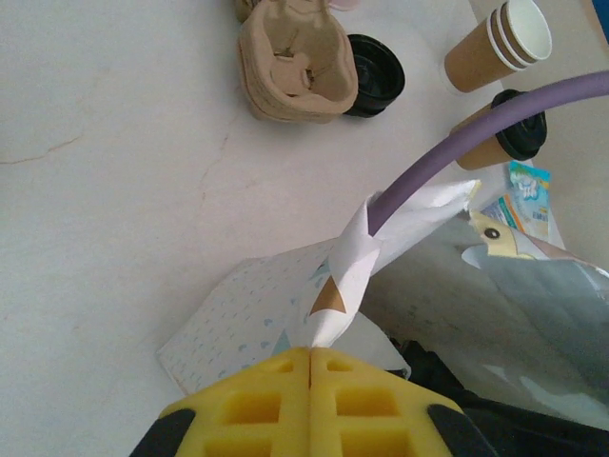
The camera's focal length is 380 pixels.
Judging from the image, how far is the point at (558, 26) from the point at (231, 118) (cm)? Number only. 57.4
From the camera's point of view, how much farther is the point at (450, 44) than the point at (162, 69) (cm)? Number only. 23.0
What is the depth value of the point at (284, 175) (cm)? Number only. 38.5
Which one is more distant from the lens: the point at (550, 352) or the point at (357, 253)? point at (550, 352)
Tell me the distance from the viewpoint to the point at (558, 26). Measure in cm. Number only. 59.7
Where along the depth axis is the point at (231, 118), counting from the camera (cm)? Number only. 36.8
